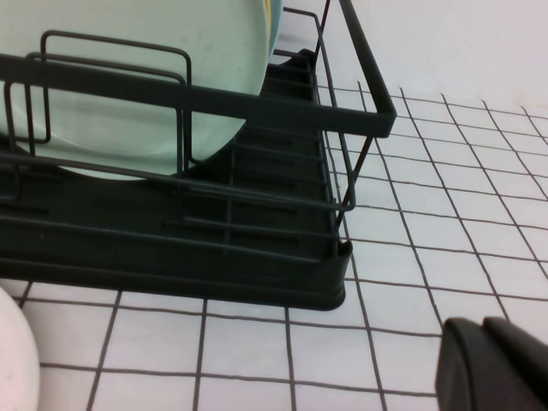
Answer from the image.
The spot at pixel (x=248, y=287) lies at roughly thirty-three centimetres from the camera.
The spot at pixel (x=23, y=306) and the spot at pixel (x=248, y=287) sit about thirteen centimetres from each other.
The spot at pixel (x=521, y=80) lies at a distance from the spot at pixel (x=184, y=348) of about fifty-two centimetres.
From the lens, the spot at pixel (x=184, y=348) is about thirty centimetres away.
